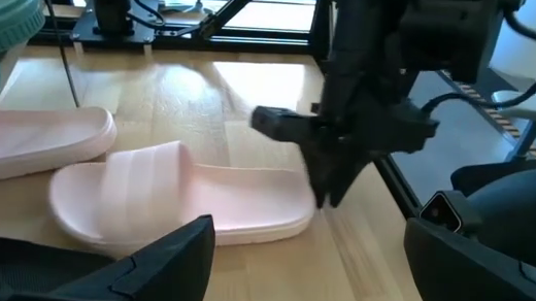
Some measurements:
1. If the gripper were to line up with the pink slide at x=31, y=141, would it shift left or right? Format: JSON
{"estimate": "left"}
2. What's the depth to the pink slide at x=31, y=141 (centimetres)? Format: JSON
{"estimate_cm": 36.2}
